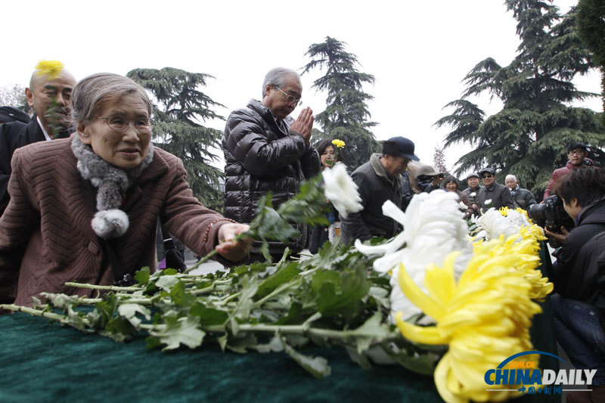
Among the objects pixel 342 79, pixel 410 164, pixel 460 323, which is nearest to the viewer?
pixel 460 323

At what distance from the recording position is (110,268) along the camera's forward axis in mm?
1650

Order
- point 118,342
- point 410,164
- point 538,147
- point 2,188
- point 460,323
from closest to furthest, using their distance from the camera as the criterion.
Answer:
point 460,323 → point 118,342 → point 2,188 → point 410,164 → point 538,147

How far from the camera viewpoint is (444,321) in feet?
1.46

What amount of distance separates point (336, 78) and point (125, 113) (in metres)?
21.9

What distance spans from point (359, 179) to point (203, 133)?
1330 centimetres

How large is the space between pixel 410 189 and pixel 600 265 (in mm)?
4378

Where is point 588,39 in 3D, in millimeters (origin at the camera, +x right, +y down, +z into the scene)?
(4053, -2292, 5402)

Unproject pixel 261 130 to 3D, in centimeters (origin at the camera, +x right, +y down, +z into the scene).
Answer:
(-29, -49, 265)

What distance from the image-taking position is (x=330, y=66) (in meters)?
22.6

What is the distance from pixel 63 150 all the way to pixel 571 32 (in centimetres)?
2423

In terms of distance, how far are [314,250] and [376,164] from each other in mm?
2189

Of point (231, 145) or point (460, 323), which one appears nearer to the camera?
point (460, 323)

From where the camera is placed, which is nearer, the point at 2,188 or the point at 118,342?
the point at 118,342

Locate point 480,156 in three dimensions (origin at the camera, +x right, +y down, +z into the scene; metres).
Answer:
(9.74, -2.44, 20.88)

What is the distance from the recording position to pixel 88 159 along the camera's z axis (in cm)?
162

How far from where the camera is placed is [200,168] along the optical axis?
15820mm

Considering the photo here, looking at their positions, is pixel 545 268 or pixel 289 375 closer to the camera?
pixel 289 375

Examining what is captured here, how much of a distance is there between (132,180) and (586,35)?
6.41 metres

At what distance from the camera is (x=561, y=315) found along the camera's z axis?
2600 millimetres

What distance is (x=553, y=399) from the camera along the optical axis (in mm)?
1192

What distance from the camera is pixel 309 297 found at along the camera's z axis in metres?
0.60

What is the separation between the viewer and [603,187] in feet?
8.91
